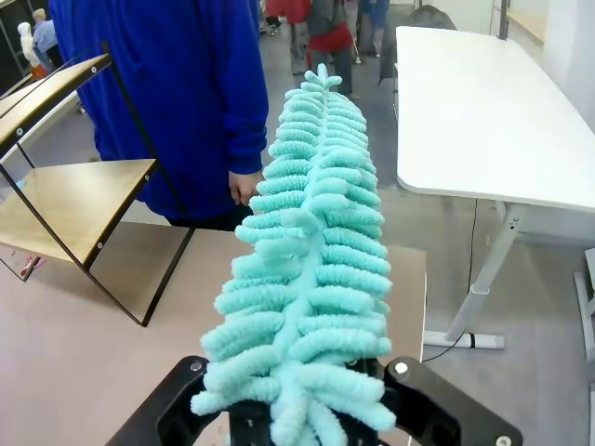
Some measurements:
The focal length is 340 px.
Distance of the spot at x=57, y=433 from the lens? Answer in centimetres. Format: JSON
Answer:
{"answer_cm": 34.9}
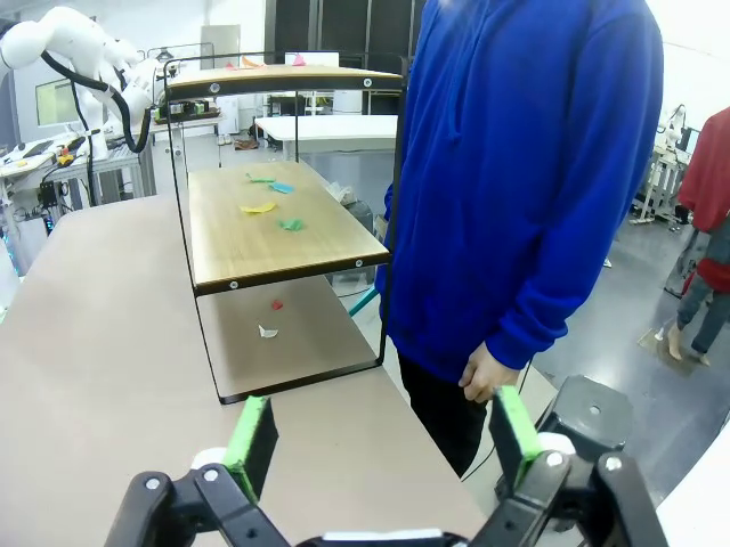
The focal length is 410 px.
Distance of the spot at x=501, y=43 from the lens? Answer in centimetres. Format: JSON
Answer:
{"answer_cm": 42.3}
